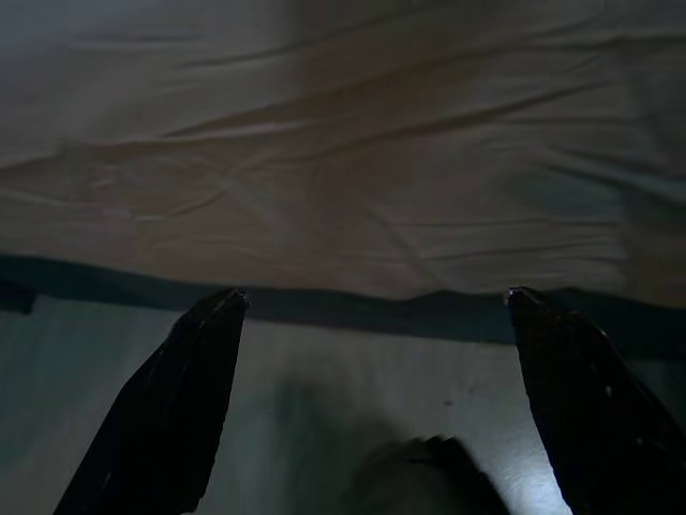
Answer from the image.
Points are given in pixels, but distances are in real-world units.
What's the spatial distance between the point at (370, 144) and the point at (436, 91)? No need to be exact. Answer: 38 mm
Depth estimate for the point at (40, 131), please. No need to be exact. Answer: 247 mm
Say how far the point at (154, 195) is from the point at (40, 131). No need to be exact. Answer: 69 mm
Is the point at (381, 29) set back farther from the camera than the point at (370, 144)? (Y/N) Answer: N
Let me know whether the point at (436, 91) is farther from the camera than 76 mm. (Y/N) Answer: Y
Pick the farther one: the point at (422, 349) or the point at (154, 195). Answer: the point at (422, 349)
